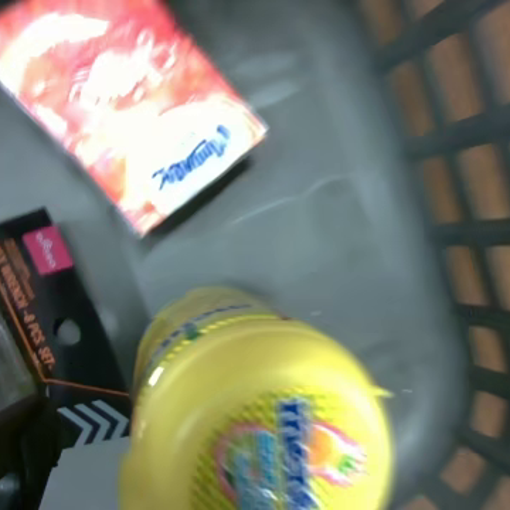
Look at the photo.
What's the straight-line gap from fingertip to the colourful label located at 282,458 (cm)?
0.9 cm
